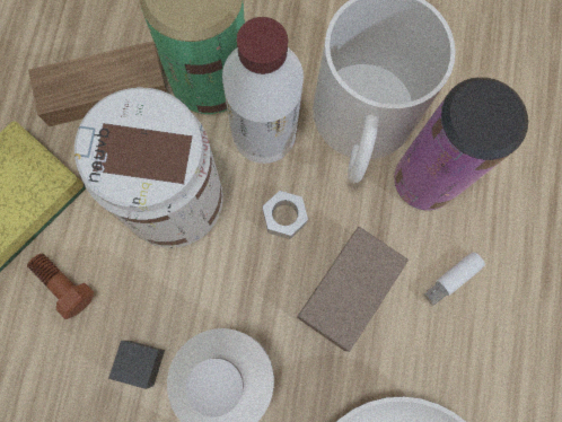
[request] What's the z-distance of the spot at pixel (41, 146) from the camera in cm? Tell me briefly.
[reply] 43.0 cm, roughly.
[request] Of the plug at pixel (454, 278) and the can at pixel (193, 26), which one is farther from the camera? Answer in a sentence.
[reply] The more distant is the plug.
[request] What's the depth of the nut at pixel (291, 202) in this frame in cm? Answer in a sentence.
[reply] The camera is 43.6 cm from the nut at pixel (291, 202).
